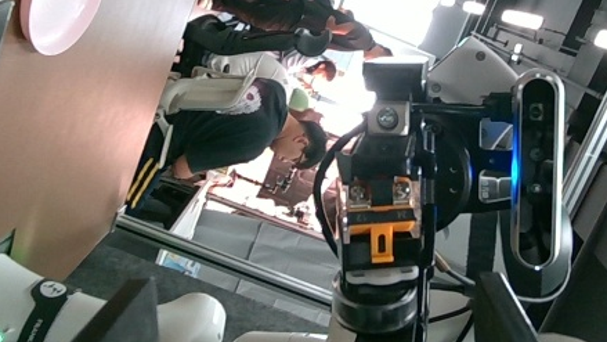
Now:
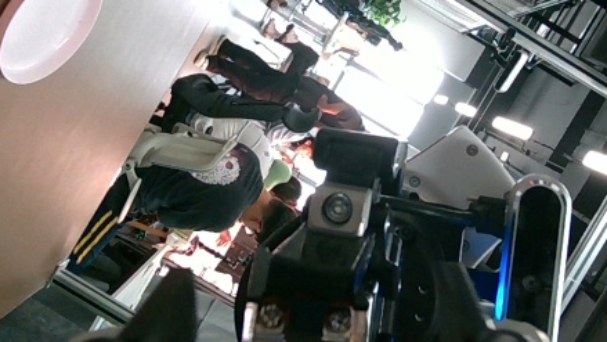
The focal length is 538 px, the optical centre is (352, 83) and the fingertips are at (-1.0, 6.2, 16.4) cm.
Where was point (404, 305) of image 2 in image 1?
[440, 182]
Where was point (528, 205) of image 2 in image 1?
[529, 95]
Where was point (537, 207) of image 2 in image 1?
[536, 95]
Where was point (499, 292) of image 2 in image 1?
[513, 165]
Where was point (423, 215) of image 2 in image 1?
[447, 114]
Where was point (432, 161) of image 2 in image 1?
[448, 70]
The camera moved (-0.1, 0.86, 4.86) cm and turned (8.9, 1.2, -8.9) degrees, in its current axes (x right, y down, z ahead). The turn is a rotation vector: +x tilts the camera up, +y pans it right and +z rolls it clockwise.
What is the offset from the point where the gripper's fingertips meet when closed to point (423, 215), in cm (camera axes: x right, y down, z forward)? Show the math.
In image 1: (447, 114)
Lens distortion: small
Without the rotation = (447, 114) rotated by (-8.9, -1.2, 8.9) degrees = (425, 213)
Parallax in x = 425 - 423 = 2 px, too small to triangulate
Depth ≈ 24.8 cm
Right of the camera = (x - centre x) · depth / focal length = (423 - 352) · 24.8 / 538 = 3.3 cm
Down from the camera = (y - centre y) · depth / focal length = (215 - 83) · 24.8 / 538 = 6.1 cm
From the fingertips = (right, down, depth) - fingertips = (3.3, 6.1, 24.8) - (-1.0, 6.2, 16.4) = (4.3, -0.1, 8.4) cm
Is that point where the fingertips would close? no
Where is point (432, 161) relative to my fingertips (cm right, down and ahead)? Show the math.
In image 1: (448, 70)
Lens distortion: small
Without the rotation = (448, 70) rotated by (-8.9, -1.2, 8.9) degrees = (432, 168)
Parallax in y = 168 - 161 = 7 px, too small to triangulate
Depth ≈ 29.6 cm
Right of the camera = (x - centre x) · depth / focal length = (432 - 352) · 29.6 / 538 = 4.4 cm
Down from the camera = (y - centre y) · depth / focal length = (161 - 83) · 29.6 / 538 = 4.3 cm
From the fingertips = (right, down, depth) - fingertips = (4.4, 4.3, 29.6) - (-1.0, 6.2, 16.4) = (5.4, -1.9, 13.2) cm
Is that point where the fingertips would close? no
